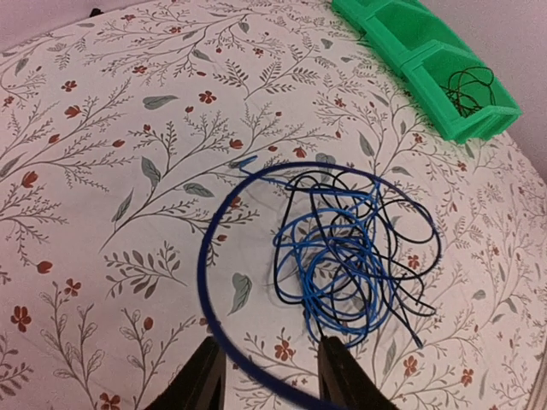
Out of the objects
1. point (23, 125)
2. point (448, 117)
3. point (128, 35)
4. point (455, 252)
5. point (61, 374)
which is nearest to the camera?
point (61, 374)

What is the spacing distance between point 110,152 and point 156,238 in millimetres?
83

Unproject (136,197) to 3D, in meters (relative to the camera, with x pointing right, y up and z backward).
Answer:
(-0.096, 0.003, -0.192)

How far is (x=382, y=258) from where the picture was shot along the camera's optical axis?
0.218 m

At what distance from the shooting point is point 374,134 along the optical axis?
11.47 inches

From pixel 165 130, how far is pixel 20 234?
0.142 m

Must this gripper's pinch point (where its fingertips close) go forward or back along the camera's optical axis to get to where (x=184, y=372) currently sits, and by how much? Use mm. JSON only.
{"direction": "back", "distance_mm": 26}

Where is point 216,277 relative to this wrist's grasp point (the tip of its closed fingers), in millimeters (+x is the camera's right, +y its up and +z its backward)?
(-35, 3, -88)

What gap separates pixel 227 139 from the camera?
0.236m

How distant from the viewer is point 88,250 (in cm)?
16.5

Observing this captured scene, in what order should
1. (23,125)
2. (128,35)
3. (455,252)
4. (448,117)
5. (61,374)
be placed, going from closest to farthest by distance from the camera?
(61,374) → (23,125) → (455,252) → (128,35) → (448,117)

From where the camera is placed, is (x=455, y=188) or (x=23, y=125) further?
(x=455, y=188)

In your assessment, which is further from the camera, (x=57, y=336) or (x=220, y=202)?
(x=220, y=202)

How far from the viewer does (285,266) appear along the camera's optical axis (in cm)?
19.8

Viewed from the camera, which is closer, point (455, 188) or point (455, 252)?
point (455, 252)

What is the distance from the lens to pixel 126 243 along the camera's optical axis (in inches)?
6.91

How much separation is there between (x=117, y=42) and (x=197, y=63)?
0.105 meters

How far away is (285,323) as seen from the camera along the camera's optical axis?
7.01 inches

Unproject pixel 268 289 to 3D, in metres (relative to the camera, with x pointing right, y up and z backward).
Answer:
(-0.002, -0.058, -0.186)

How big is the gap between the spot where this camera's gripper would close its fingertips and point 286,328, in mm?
89

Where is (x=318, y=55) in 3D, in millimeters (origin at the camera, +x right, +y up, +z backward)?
(61, 187, -341)

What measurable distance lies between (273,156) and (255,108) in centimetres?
5.7

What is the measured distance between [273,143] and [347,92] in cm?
13.4

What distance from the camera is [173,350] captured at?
153 millimetres

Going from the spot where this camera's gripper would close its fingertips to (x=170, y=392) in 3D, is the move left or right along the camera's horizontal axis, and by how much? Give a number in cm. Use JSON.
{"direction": "left", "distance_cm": 2.5}

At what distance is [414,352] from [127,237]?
228 mm

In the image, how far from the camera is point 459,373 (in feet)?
0.608
